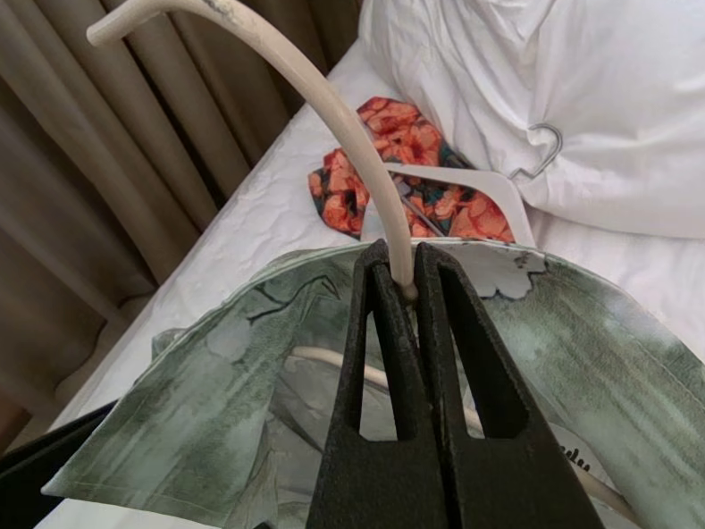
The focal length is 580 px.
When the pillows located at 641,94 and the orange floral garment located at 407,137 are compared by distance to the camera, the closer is the pillows.
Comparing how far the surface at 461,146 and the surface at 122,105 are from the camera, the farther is the surface at 122,105.
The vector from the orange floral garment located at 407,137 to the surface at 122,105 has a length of 91.9 centimeters.
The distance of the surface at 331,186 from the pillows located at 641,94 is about 49.7 centimeters.
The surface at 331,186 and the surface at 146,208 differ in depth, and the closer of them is the surface at 331,186.
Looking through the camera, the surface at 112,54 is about 148.2 centimeters away.
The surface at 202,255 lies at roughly 104.9 centimeters from the camera.
